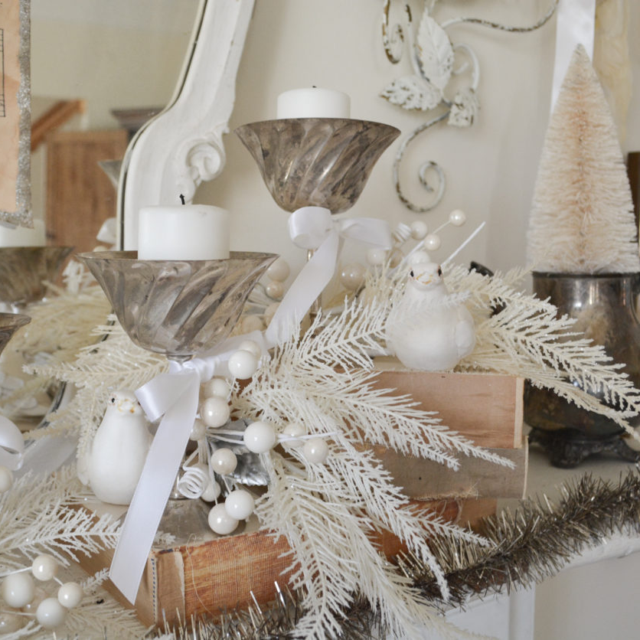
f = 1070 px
The white bird figurine near column 429, row 321 is approximately 7 cm in width.
The image puts the white bird figurine near column 429, row 321 at a depth of 88 cm.
The depth at the white satin ribbon near column 163, row 455 is 80 cm.
